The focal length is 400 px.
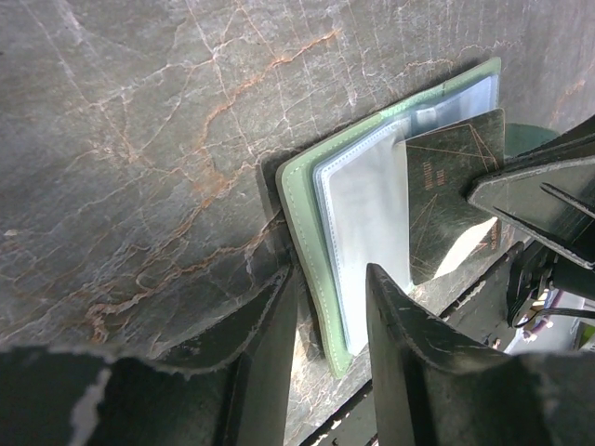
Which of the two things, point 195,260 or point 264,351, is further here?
point 195,260

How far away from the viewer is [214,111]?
0.116 meters

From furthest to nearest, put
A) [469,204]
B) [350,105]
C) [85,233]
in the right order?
[469,204]
[350,105]
[85,233]

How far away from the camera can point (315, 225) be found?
0.145m

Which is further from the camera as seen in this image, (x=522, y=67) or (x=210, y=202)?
(x=522, y=67)

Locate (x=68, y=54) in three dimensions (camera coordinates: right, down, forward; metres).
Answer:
(-0.049, -0.036, 0.091)

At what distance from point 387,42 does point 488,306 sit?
24.8 cm

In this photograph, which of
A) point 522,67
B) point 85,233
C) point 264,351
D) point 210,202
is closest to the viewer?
point 264,351

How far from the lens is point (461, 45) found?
0.192 metres

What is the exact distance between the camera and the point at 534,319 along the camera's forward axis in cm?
42.3

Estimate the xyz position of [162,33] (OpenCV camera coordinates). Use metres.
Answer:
(-0.033, -0.046, 0.102)

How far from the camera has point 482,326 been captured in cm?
32.1

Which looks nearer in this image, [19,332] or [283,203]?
[19,332]

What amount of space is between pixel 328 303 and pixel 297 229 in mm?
36

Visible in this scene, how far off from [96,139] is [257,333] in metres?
0.059

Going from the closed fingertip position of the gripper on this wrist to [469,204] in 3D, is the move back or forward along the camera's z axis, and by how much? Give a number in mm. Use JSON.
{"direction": "forward", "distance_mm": 43}

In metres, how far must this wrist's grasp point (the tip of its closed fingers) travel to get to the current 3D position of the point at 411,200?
0.059

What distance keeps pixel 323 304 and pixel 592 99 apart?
400 millimetres

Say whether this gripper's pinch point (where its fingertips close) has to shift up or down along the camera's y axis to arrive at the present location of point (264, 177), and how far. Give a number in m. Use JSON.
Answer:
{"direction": "up", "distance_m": 0.034}

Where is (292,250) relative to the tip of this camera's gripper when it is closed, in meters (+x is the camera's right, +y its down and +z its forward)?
(-0.014, -0.009, 0.002)

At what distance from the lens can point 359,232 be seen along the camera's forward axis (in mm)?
161

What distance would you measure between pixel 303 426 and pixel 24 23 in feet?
0.584

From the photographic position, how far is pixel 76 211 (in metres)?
0.100

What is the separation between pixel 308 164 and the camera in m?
0.138

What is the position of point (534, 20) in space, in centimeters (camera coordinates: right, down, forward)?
(15.0, -12.9, 24.1)

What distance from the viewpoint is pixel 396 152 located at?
0.166 m

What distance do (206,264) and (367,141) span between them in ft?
0.244
